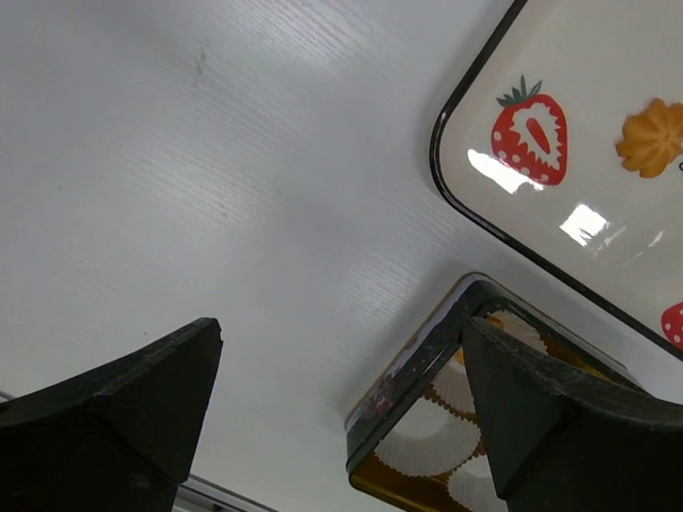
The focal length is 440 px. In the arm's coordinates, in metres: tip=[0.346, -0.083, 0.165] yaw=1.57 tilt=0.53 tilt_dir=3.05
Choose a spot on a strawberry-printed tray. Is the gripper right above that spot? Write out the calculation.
Strawberry-printed tray: pixel (574, 136)
Going straight down, the gripper lands at: (336, 219)
Error right in the picture ≈ 0.149 m
Error up in the picture ≈ 0.052 m
Picture right, in the arm's axes = (cos(yaw), sin(yaw)) = (cos(1.57), sin(1.57)) = (0.001, 1.000)
Picture up, in the arm's axes = (-sin(yaw), cos(yaw)) = (-1.000, 0.001)
Move = error right * picture right + error up * picture up = 0.149 * (0.001, 1.000) + 0.052 * (-1.000, 0.001) = (-0.052, 0.149) m
Target = tip + move = (0.346, -0.083) + (-0.052, 0.149) = (0.294, 0.066) m
Distance to move = sqrt((-0.052)^2 + 0.149^2) = 0.158 m
Lined up (within 0.02 m)? 0.158 >= 0.02, so no
